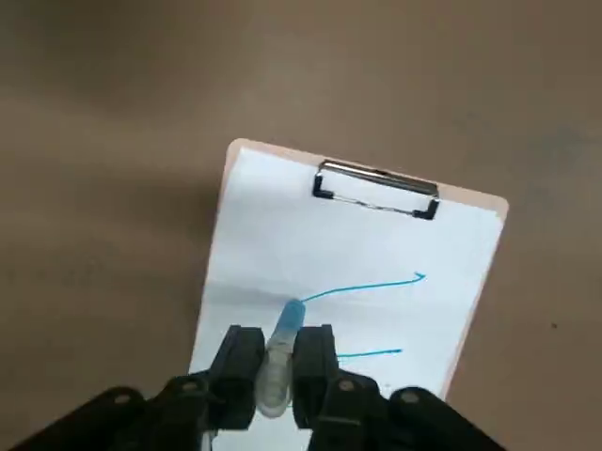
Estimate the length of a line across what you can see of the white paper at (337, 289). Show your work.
Actual size ≈ 21.7 cm
Endpoints: (210, 257), (467, 323)
Size in pixels = sqrt((467 - 210)^2 + (323 - 257)^2) = 265 px
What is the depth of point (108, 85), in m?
0.236
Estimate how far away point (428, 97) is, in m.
0.265
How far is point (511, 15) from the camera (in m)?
0.261
